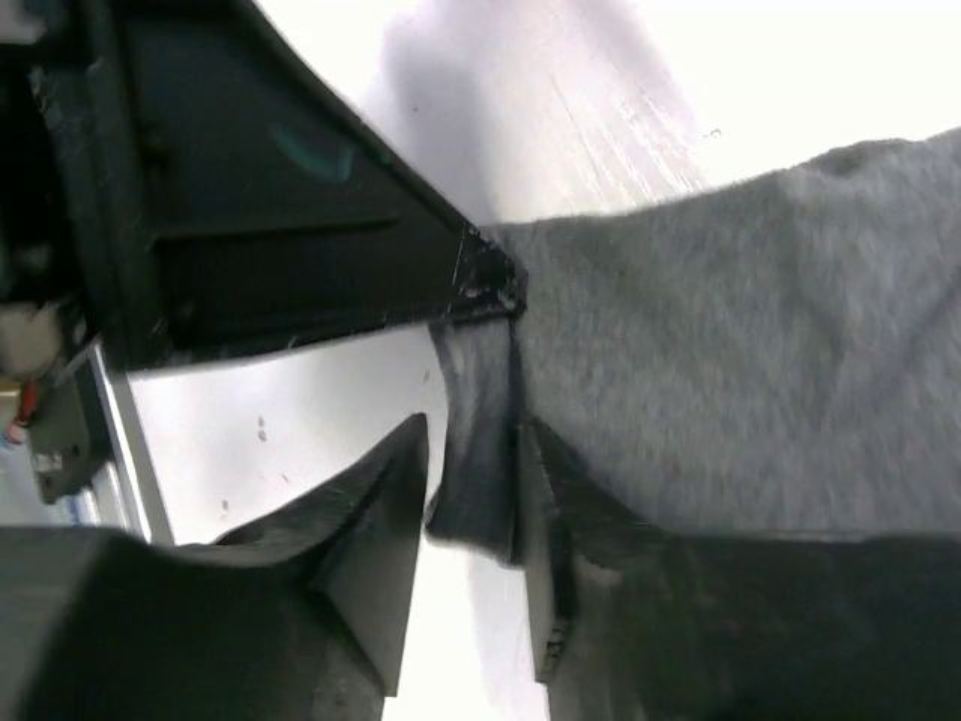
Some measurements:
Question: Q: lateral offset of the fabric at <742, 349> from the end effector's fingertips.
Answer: 6 cm to the right.

